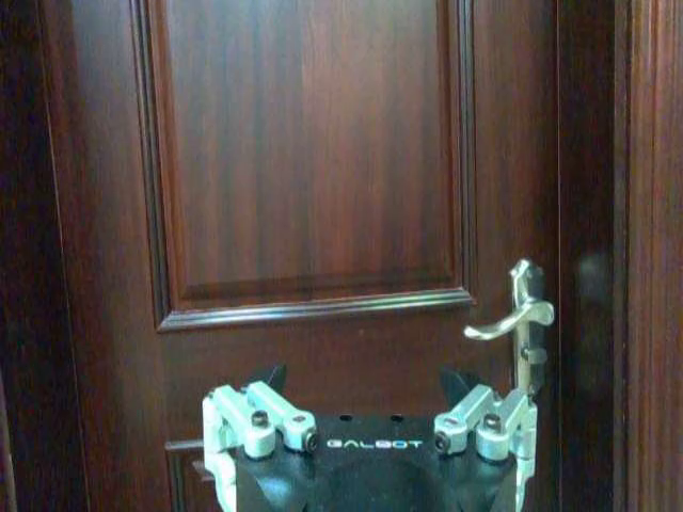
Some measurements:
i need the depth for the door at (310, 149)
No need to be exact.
466 millimeters
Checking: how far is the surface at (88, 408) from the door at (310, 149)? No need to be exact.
400 millimeters
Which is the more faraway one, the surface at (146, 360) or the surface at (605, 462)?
the surface at (146, 360)
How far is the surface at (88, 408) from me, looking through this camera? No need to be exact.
470 millimeters
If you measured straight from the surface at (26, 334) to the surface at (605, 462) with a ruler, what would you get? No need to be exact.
685 millimeters
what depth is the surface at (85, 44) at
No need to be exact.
448 millimeters
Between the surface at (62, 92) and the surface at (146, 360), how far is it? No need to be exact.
283 millimeters
